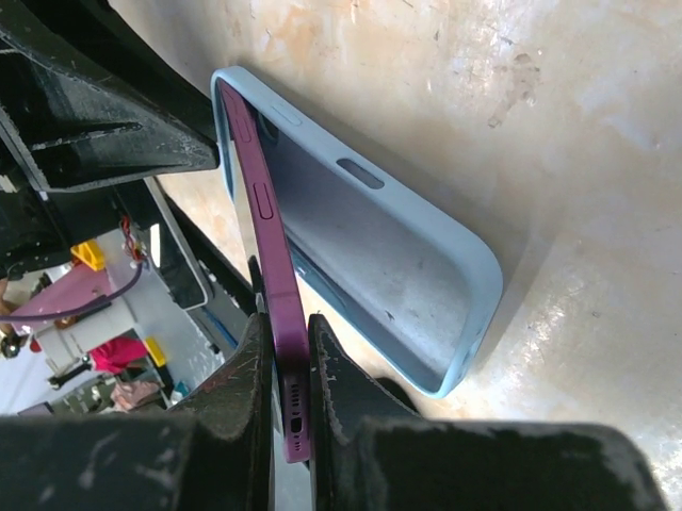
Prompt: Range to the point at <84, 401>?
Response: 3224mm

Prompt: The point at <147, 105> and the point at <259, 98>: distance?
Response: 55mm

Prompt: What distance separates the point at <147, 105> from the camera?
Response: 189mm

